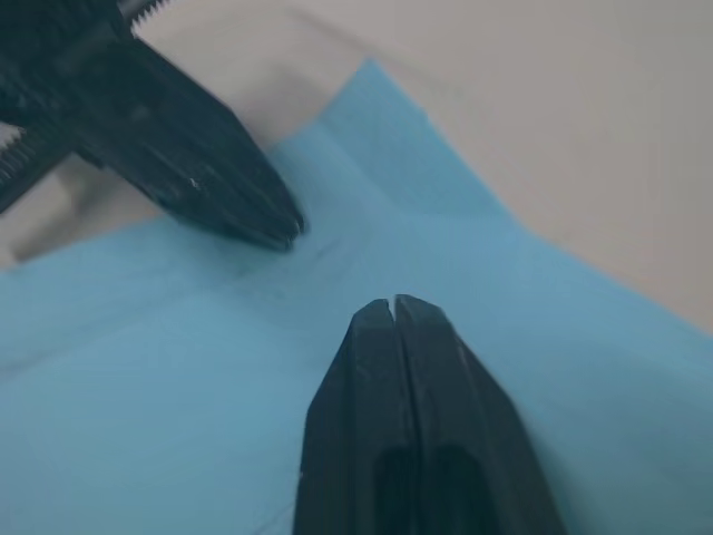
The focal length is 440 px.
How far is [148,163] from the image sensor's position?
110mm

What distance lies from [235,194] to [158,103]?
32mm

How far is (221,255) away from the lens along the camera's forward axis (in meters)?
0.126

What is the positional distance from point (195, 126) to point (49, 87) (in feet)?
0.123

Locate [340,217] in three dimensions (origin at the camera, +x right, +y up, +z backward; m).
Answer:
(-0.005, 0.013, -0.127)

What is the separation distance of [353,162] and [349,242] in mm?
30

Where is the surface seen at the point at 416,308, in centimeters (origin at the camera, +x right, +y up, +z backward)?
(1.1, -0.8, -8.0)

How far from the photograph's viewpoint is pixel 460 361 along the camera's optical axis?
0.068m

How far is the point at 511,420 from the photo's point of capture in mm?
62

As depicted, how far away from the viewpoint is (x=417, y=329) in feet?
0.240

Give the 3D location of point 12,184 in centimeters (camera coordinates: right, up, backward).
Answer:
(-9.2, 2.1, -11.5)

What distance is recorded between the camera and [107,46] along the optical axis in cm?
11.5

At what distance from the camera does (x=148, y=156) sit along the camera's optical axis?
111mm

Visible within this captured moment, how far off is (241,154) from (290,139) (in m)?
0.035

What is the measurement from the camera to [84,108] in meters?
0.111

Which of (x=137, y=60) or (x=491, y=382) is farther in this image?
(x=137, y=60)

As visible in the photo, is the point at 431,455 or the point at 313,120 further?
the point at 313,120

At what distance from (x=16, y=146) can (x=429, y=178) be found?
112 mm

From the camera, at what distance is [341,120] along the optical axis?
0.477 feet

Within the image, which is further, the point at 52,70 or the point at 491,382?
the point at 52,70
